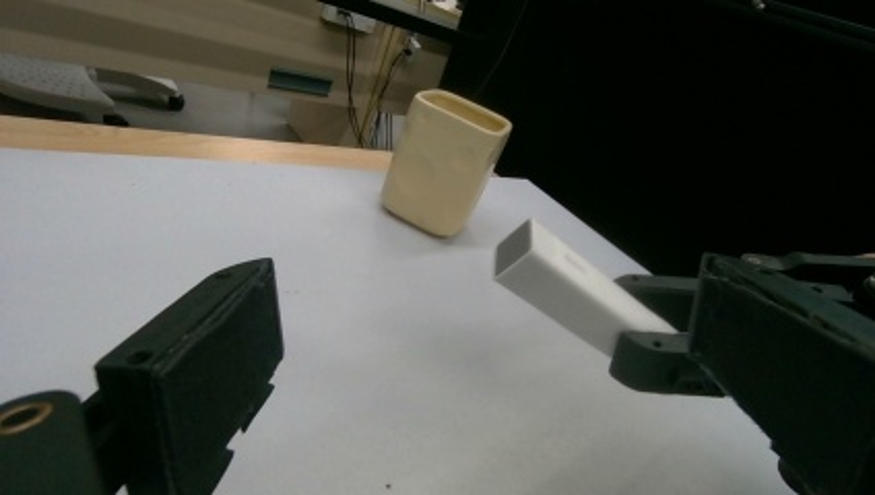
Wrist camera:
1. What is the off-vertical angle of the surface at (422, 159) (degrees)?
Around 1°.
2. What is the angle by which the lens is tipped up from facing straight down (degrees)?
Around 61°.
